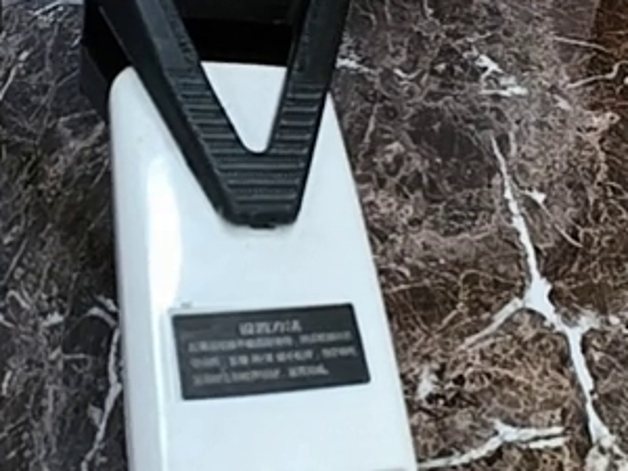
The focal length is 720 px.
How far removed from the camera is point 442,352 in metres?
0.33

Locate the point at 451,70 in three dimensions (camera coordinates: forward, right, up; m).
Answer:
(0.429, 0.086, 0.099)

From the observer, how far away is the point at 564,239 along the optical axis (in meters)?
0.34

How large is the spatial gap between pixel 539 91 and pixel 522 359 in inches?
6.48

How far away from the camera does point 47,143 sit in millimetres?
500

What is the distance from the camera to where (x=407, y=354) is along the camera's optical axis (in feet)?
1.08

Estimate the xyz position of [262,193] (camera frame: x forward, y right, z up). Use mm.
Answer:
(144, -10, 8)

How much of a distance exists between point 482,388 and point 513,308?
1.63 inches

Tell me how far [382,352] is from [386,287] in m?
0.21

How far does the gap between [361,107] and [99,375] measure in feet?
0.71

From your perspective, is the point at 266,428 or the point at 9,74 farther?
the point at 9,74

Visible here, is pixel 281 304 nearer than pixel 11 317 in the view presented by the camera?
Yes

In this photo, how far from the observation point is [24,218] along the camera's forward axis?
45.8 centimetres

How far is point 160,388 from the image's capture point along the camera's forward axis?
123mm

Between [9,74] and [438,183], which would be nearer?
[438,183]

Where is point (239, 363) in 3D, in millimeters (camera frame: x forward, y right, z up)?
(130, -13, -23)

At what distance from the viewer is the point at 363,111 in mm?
428

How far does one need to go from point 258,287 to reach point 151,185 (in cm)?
3.0

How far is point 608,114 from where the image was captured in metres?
0.38

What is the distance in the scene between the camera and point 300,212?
0.15 m

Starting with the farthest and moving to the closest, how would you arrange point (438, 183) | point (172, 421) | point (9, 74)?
point (9, 74)
point (438, 183)
point (172, 421)

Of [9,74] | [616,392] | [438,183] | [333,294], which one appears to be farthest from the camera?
[9,74]

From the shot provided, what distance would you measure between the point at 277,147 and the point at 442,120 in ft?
0.90
